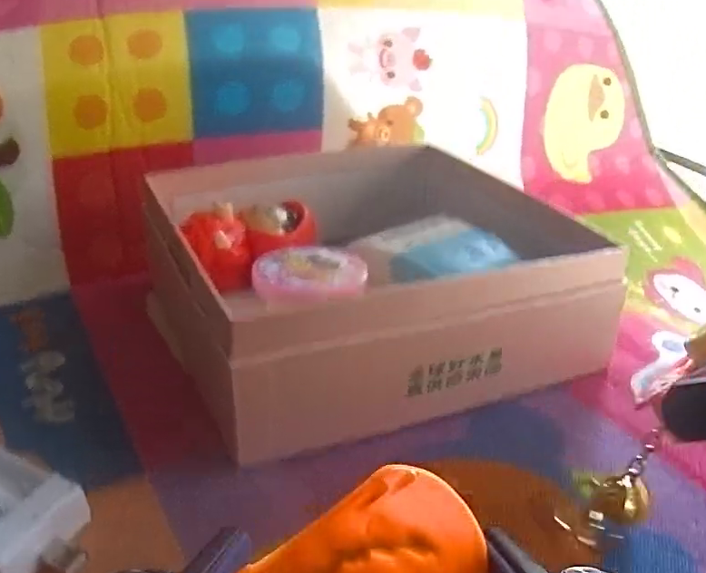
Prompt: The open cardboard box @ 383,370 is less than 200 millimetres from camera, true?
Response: No

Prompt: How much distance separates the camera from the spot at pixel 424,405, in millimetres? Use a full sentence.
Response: The distance between the lens and the spot at pixel 424,405 is 287 millimetres.

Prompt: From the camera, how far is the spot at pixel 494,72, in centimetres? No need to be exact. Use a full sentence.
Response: The distance from the camera to the spot at pixel 494,72 is 56 centimetres.

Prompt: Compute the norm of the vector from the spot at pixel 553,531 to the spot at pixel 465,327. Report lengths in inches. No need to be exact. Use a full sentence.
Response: The straight-line distance between the spot at pixel 553,531 and the spot at pixel 465,327 is 4 inches.

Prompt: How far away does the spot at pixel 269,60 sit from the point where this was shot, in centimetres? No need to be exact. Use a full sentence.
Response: The range from the camera to the spot at pixel 269,60 is 47 centimetres.

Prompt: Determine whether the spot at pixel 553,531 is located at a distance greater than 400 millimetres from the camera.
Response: No

